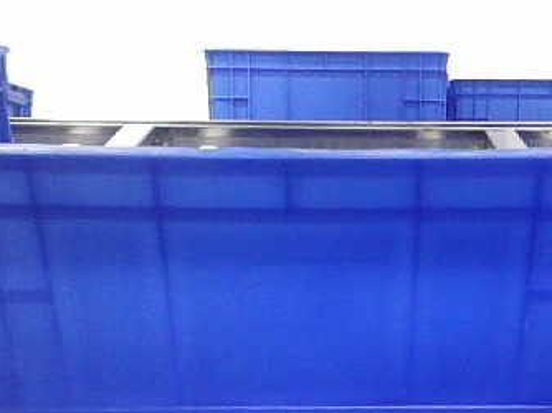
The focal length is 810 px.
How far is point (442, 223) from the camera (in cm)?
43.9
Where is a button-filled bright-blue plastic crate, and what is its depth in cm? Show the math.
Pixel: (255, 85)
Endpoints: (208, 84), (445, 87)
Size in the image = sqrt((445 - 208)^2 + (87 - 84)^2) = 237 px
Actual size: about 41.1 cm
Depth = focal length * actual size / size in the image = 810 * 41.1 / 237 = 140.5 cm
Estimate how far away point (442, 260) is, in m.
0.45
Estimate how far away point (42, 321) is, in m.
0.46
